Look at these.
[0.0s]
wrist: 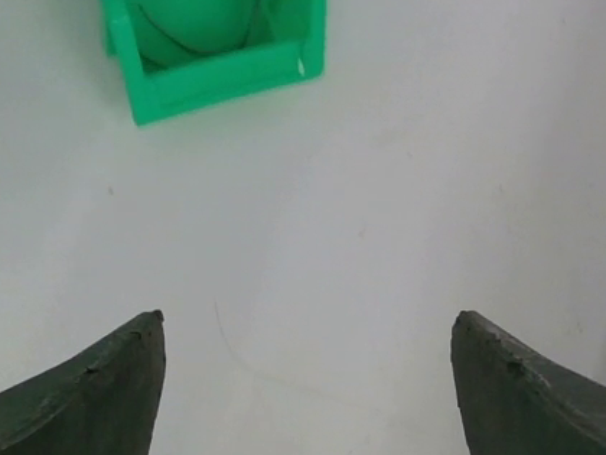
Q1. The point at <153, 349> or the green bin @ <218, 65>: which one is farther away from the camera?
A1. For the point at <153, 349> versus the green bin @ <218, 65>, the deeper object is the green bin @ <218, 65>.

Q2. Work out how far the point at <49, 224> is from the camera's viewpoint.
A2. Looking through the camera, the point at <49, 224> is about 35.9 cm away.

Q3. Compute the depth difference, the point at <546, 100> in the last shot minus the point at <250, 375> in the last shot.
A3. The range offset of the point at <546, 100> in the last shot beyond the point at <250, 375> in the last shot is 9.9 cm.

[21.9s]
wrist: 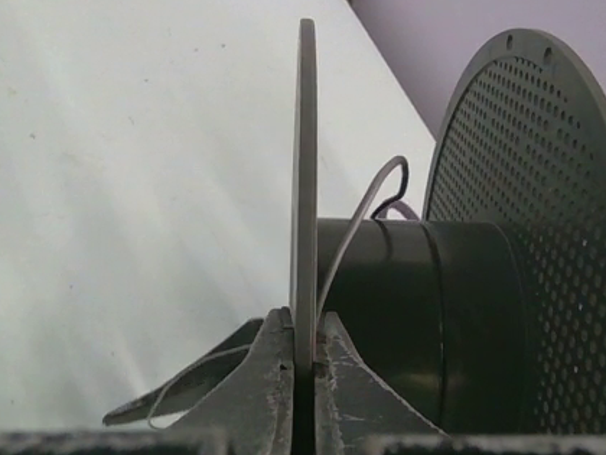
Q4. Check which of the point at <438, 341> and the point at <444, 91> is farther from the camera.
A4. Given the point at <438, 341> and the point at <444, 91>, the farther one from the lens is the point at <444, 91>.

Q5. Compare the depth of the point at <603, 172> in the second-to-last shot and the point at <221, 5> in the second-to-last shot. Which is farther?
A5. As for the point at <603, 172> in the second-to-last shot and the point at <221, 5> in the second-to-last shot, the farther away is the point at <603, 172> in the second-to-last shot.

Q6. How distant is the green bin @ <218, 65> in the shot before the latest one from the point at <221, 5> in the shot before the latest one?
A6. The distance separating the point at <221, 5> in the shot before the latest one and the green bin @ <218, 65> in the shot before the latest one is roughly 7.3 cm.

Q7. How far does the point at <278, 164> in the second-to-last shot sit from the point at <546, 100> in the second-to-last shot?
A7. As the crow flies, the point at <546, 100> in the second-to-last shot to the point at <278, 164> in the second-to-last shot is 22.5 cm.

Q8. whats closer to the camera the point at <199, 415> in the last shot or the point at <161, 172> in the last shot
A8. Of the point at <199, 415> in the last shot and the point at <161, 172> in the last shot, the one in front from the camera's view is the point at <199, 415> in the last shot.

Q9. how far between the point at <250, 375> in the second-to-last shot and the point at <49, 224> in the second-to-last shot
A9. A string stretched from the point at <250, 375> in the second-to-last shot to the point at <49, 224> in the second-to-last shot would measure 14.8 cm.

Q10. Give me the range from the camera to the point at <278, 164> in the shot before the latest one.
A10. The distance from the camera to the point at <278, 164> in the shot before the latest one is 40.5 cm.

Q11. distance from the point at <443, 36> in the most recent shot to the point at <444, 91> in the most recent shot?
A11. Straight-line distance, the point at <443, 36> in the most recent shot to the point at <444, 91> in the most recent shot: 8.3 cm.

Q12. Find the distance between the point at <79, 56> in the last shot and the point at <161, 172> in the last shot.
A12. The real-world distance between the point at <79, 56> in the last shot and the point at <161, 172> in the last shot is approximately 15.3 cm.

